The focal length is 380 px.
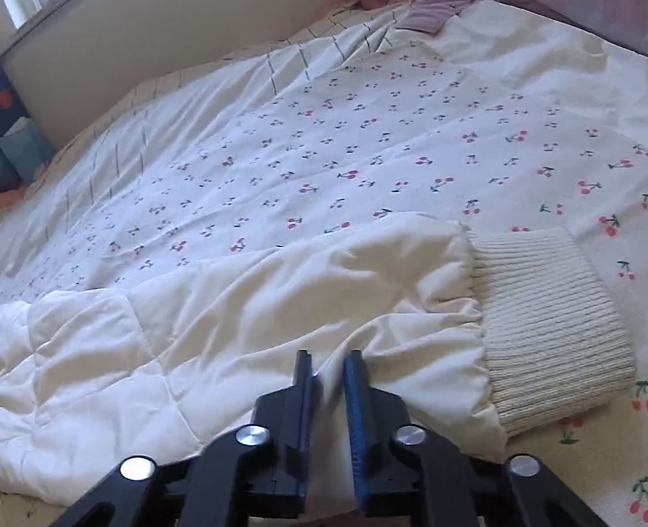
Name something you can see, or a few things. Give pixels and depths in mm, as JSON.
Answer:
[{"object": "ribbed knit cuff", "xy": [549, 322], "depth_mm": 113}, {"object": "cherry-print bedsheet", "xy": [385, 145], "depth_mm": 267}]

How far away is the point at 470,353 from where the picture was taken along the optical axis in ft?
0.37

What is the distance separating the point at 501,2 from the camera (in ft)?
1.10

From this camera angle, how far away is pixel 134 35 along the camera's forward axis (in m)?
0.71

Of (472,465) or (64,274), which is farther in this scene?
(64,274)

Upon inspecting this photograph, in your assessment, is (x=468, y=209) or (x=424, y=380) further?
(x=468, y=209)

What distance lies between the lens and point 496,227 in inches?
6.31

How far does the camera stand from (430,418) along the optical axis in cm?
10.3

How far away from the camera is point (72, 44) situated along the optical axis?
0.67 m

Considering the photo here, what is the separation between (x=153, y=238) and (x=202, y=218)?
48 millimetres

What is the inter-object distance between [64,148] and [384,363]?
914 mm

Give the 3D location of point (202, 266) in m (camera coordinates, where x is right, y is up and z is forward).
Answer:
(-0.067, -0.001, 0.202)

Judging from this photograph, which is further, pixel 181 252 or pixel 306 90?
pixel 306 90

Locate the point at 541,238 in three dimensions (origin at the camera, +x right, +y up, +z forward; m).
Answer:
(0.092, 0.011, 0.140)

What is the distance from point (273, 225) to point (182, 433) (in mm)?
146

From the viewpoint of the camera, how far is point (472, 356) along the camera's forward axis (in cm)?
11.1

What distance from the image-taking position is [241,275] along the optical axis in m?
0.18

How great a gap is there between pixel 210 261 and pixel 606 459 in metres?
0.21
